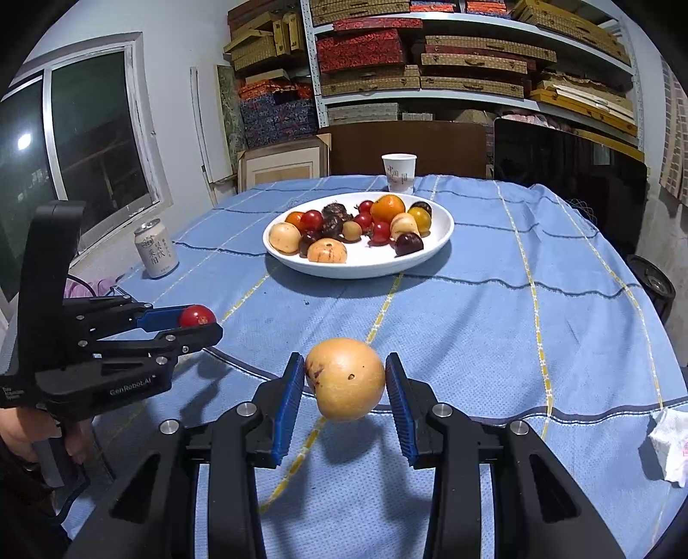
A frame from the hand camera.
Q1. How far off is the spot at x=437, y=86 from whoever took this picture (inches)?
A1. approx. 37.4 in

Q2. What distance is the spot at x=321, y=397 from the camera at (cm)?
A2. approx. 11.5 cm

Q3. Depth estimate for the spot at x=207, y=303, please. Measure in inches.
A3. approx. 11.6 in

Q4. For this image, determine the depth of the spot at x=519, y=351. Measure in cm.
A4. approx. 18.4 cm

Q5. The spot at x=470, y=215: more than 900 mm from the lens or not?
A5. no

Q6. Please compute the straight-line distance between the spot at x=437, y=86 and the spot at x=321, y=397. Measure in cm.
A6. approx. 142.9 cm

